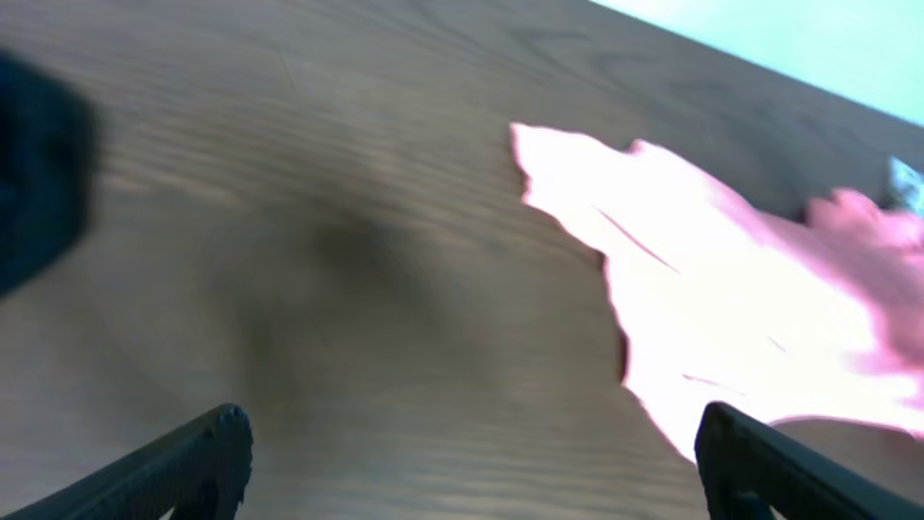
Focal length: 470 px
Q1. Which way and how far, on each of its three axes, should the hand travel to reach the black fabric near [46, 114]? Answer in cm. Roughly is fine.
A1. Left: 22 centimeters, then up: 3 centimeters, then forward: 18 centimeters

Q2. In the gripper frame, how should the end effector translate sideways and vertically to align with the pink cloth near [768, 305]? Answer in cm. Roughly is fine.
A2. Right: 29 centimeters, then down: 16 centimeters

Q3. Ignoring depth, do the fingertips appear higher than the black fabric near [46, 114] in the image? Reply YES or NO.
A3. NO

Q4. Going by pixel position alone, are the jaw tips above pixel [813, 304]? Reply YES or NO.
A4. NO

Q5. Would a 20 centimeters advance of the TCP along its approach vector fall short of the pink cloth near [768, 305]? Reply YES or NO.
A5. YES

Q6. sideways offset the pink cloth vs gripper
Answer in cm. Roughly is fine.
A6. Right: 29 centimeters

